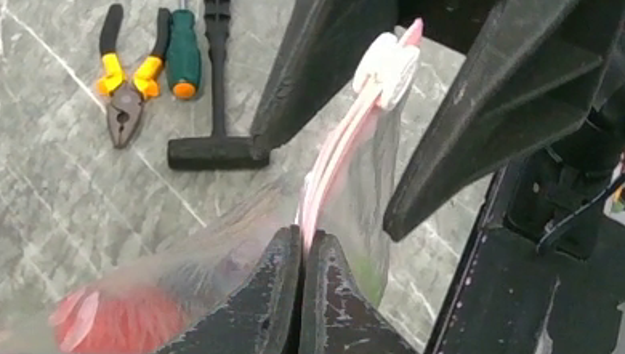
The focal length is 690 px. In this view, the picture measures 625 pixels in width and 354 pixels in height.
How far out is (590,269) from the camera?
0.51 metres

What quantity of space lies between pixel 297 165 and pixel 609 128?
0.23 m

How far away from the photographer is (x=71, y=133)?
514 millimetres

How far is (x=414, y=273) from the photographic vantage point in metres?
0.49

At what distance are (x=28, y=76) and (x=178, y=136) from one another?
0.416 ft

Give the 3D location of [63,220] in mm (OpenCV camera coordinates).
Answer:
(-168, 29, 477)

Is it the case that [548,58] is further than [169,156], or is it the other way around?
[169,156]

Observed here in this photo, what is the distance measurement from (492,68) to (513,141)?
1.57 inches

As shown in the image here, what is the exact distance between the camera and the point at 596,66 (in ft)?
0.63

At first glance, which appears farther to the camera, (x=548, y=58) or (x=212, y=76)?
(x=212, y=76)

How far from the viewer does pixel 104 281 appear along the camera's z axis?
45.0cm

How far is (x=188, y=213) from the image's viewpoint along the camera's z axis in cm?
49.2

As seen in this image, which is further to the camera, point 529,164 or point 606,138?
point 529,164

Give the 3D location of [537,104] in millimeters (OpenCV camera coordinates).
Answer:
(67, -21, 202)

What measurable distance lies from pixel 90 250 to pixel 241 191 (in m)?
0.11

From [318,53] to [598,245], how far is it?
399 mm

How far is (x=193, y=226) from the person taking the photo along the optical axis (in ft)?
1.60

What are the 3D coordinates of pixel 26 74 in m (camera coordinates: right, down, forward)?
(-0.218, -0.079, 0.536)

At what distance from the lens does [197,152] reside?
49.8 centimetres

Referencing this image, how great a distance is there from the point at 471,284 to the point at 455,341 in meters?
0.05

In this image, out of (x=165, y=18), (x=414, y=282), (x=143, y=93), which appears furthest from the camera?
(x=165, y=18)

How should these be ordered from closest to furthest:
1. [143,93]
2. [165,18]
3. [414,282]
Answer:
[414,282], [143,93], [165,18]

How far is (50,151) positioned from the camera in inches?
19.82
